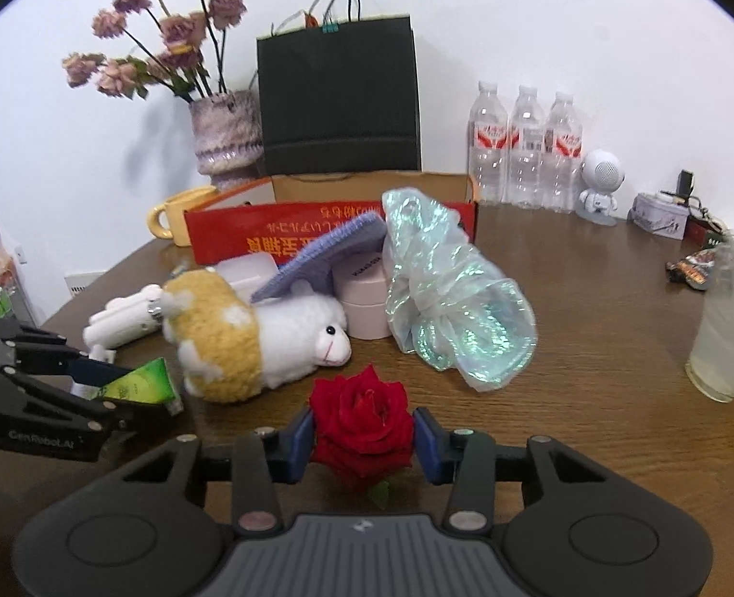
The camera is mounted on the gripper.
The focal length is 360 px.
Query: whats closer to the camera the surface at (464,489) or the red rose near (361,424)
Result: surface at (464,489)
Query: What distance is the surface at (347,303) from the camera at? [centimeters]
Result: 26.2
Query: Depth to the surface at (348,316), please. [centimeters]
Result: 26.8
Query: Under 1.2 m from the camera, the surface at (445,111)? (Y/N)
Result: Y
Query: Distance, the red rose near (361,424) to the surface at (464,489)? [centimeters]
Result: 6.1
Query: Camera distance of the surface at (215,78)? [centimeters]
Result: 51.6
